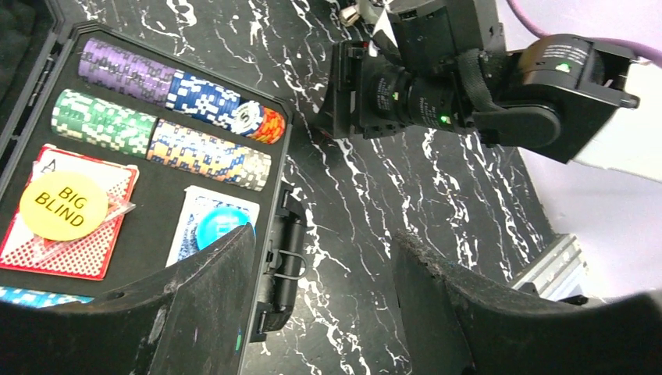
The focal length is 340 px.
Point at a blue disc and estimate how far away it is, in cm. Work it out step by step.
Position in the image: (226, 218)
Edge pixels: (196, 236), (241, 210)
Apparent span = sqrt((241 - 196)^2 + (236 - 210)^2) = 52 px
Physical span: about 4.3 cm
Depth = focal length * physical span / apparent span = 340 * 4.3 / 52 = 28.1 cm
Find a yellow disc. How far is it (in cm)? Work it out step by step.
Position in the image: (62, 208)
Edge pixels: (64, 171), (64, 240)
Apparent span = 240 - 171 = 69 px
Physical span: about 4.9 cm
Depth = focal length * physical span / apparent span = 340 * 4.9 / 69 = 24.1 cm
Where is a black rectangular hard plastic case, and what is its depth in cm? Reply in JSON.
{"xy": [47, 73], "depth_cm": 26.4}
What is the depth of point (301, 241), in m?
0.379
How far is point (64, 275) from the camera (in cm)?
24.1
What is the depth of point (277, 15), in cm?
44.6
